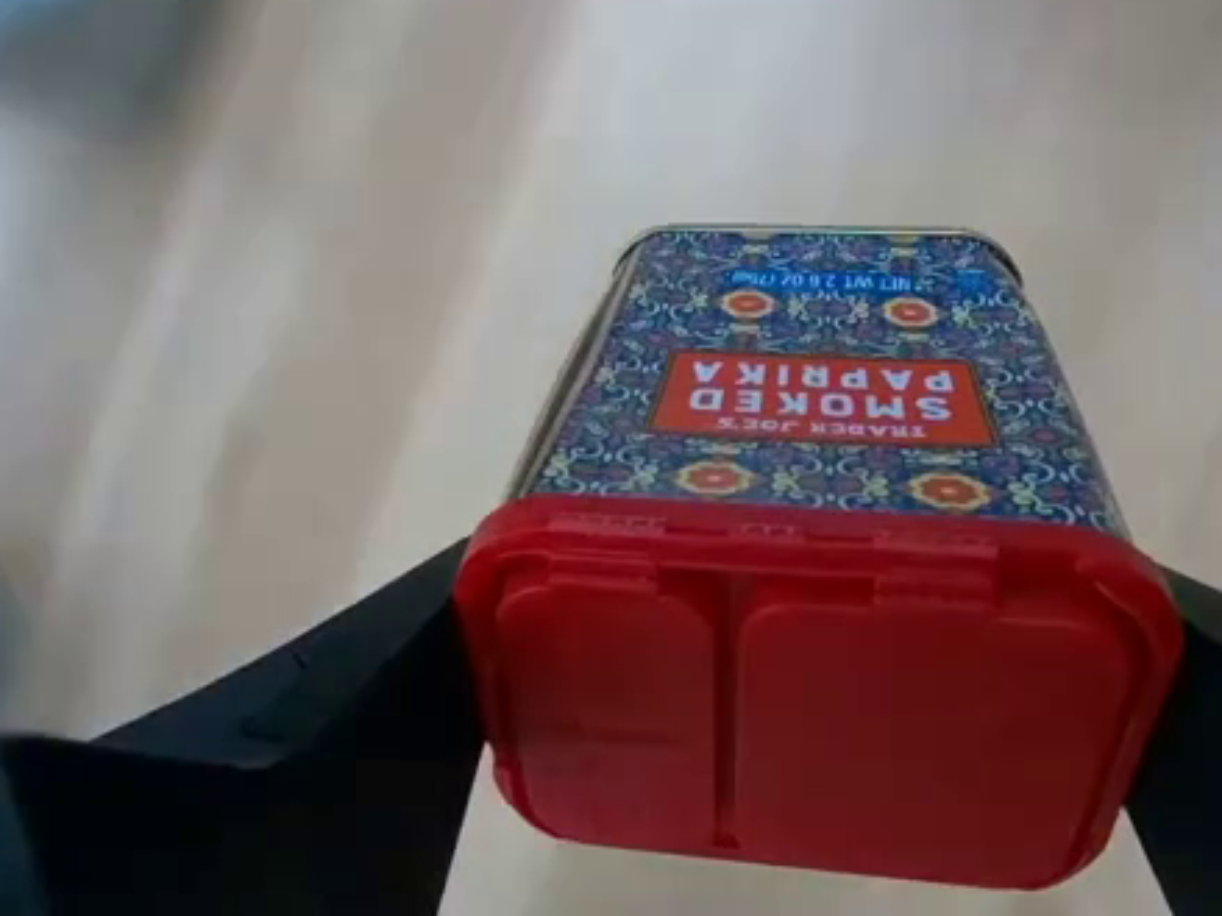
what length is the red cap 6.4 cm
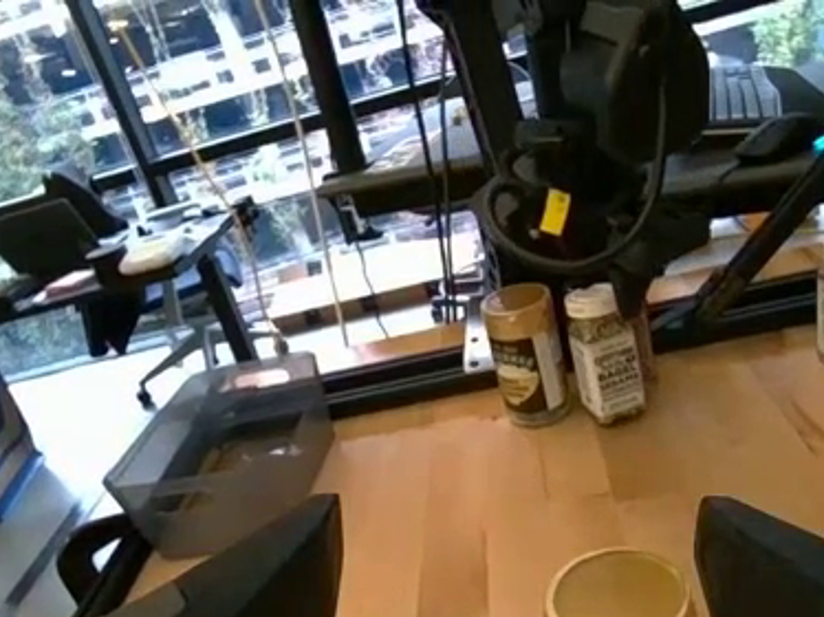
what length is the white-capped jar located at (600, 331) 11.4 cm
